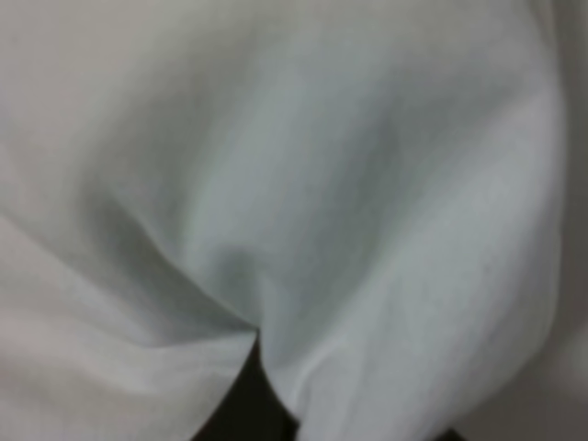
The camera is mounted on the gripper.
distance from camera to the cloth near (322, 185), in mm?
Depth: 123 mm.
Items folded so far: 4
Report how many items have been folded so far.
4 items have been folded so far.
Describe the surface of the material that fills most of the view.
Soft, with folds and creases
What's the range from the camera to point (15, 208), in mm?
136 mm, roughly.
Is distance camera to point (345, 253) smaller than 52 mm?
nope
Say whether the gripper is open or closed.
I can't tell, because the gripper's fingers aren't clearly visible.
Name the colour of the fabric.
Pale greyish white
